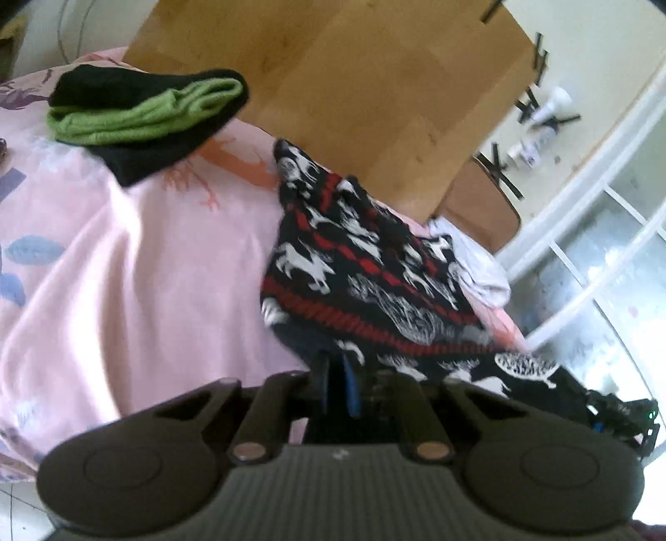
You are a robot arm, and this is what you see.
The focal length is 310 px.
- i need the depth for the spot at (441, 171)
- approximately 0.666 m
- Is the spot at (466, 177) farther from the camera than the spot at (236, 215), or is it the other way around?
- the spot at (466, 177)
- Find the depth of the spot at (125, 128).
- approximately 0.188 m
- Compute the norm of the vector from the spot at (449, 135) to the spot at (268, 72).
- approximately 0.406 m
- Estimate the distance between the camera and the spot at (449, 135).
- approximately 0.611 m
